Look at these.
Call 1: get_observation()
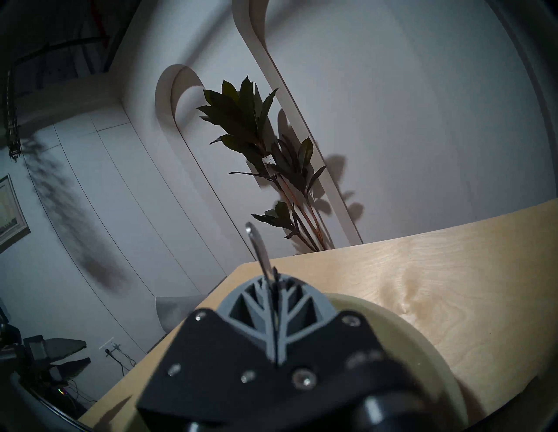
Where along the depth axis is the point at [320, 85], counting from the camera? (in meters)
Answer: 1.29 meters.
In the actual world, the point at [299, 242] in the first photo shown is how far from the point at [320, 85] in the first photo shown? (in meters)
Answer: 1.17 meters.
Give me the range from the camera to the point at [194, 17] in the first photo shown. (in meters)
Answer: 1.26 meters.
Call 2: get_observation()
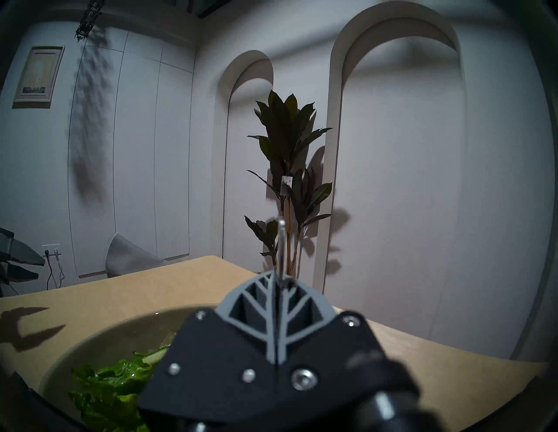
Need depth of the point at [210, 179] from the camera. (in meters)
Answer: 2.23 meters.
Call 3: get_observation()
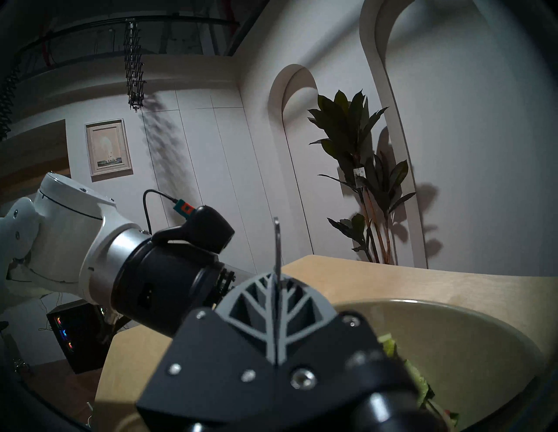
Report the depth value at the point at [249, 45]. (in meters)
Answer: 2.26 meters.
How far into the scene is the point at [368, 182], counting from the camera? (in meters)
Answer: 1.33 meters.
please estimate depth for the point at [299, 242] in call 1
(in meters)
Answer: 1.76 meters.
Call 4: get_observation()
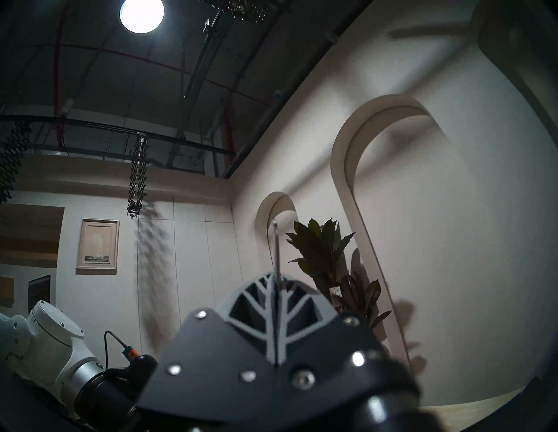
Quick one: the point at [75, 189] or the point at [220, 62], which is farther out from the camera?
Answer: The point at [220, 62].
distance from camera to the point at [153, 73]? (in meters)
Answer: 3.23 meters.
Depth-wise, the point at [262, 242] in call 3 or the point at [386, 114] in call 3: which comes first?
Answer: The point at [386, 114] in call 3.
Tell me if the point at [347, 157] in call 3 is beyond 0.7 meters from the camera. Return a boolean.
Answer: True
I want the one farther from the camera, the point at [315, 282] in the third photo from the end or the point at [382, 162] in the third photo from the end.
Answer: The point at [315, 282] in the third photo from the end.
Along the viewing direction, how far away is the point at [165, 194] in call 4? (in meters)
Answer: 2.66 meters.
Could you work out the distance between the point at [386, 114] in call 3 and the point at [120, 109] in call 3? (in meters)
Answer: 2.48 meters.
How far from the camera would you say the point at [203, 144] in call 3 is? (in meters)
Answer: 2.39 meters.
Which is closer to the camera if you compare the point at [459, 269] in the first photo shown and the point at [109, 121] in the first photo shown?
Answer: The point at [459, 269] in the first photo shown.
